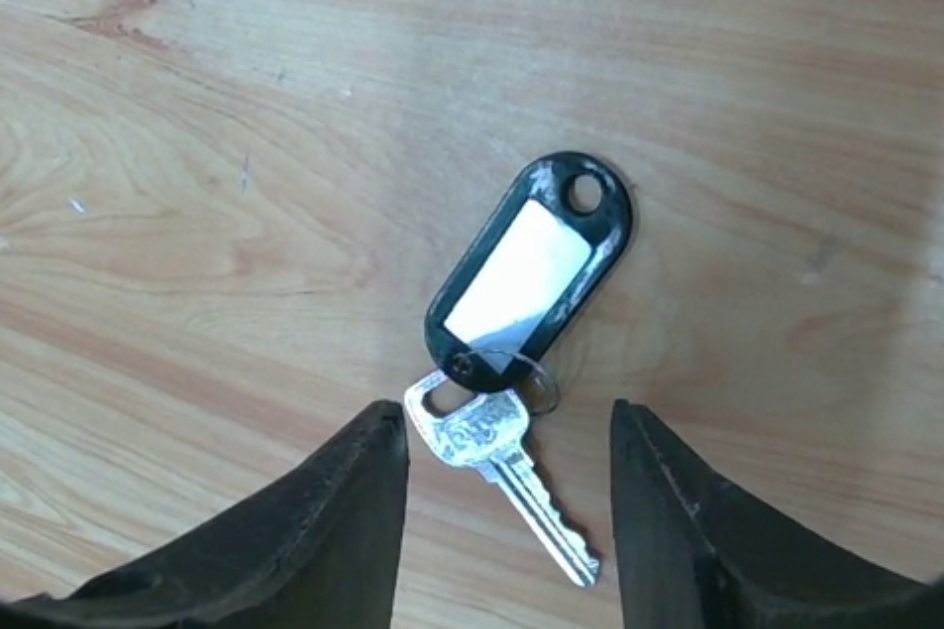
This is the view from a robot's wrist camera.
[request] Looking at the gripper, is the oblong black plastic tag off to its left or its right?
(1) left
(2) right
[reply] (2) right
[request] Forward distance along the gripper's pointing direction, fingertips to the oblong black plastic tag?
(1) 0.9 cm
(2) 2.1 cm
[reply] (2) 2.1 cm
[request] sideways offset the key near (472,435) vs gripper
[reply] left: 0.1 cm
[request] Along the approach direction, how far is the key near (472,435) past the fingertips?
[reply] 0.5 cm
